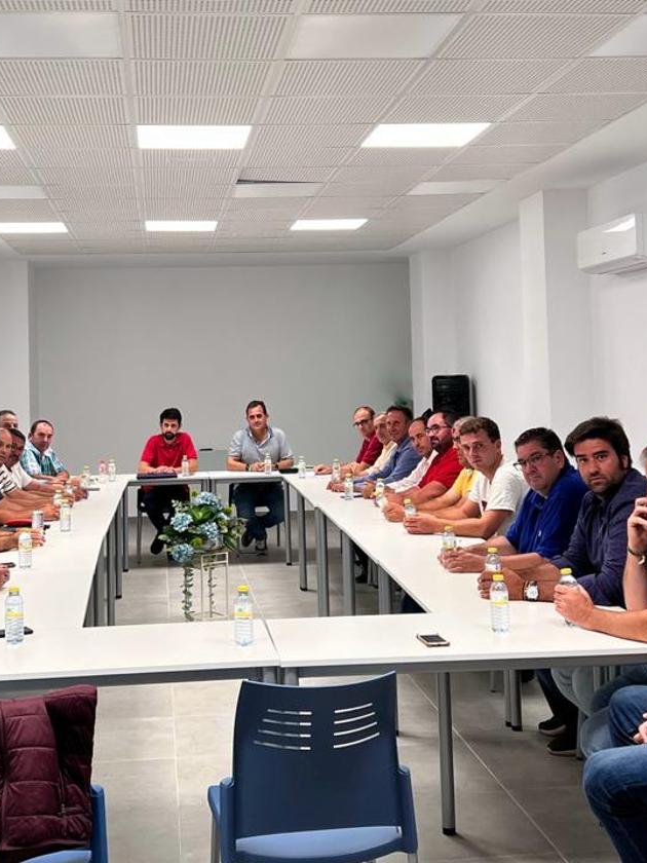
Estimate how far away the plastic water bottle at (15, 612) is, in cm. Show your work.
Opposite edges: (14, 585), (15, 645)
Real size ≈ 17.3 cm
Apparent size = √((15 − 14)² + (645 − 585)²) = 60 px
Focal length ≈ 1060 px
Distance from the camera = focal length × real size ÷ apparent size = 1060 × 17.3 ÷ 60 = 305.6 cm
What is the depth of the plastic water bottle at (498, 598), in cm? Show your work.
Opposite edges: (498, 571), (501, 633)
Real size ≈ 18.2 cm
Apparent size = √((501 − 498)² + (633 − 571)²) = 62 px
Distance from the camera = focal length × real size ÷ apparent size = 1060 × 18.2 ÷ 62 = 311.2 cm
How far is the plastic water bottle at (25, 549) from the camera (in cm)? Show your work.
Opposite edges: (26, 531), (25, 568)
Real size ≈ 16.3 cm
Apparent size = √((26 − 25)² + (568 − 531)²) = 37 px
Distance from the camera = focal length × real size ÷ apparent size = 1060 × 16.3 ÷ 37 = 467.0 cm
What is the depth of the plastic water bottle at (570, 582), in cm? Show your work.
Opposite edges: (570, 567), (566, 625)
Real size ≈ 17.7 cm
Apparent size = √((570 − 566)² + (625 − 567)²) = 58 px
Distance from the camera = focal length × real size ÷ apparent size = 1060 × 17.7 ÷ 58 = 323.5 cm
